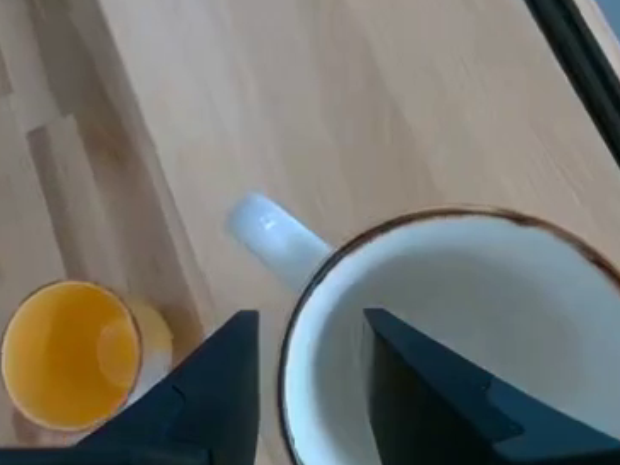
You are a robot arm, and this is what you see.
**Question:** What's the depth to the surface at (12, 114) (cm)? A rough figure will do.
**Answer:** 44 cm

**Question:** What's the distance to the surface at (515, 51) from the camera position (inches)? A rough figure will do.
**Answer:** 11 in

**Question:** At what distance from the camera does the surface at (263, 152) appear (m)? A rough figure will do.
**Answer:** 0.27 m

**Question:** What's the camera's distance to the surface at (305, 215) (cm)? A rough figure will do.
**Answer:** 26 cm

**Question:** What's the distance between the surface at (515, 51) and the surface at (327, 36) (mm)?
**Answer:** 91 mm

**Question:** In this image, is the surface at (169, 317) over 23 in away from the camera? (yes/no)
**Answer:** no

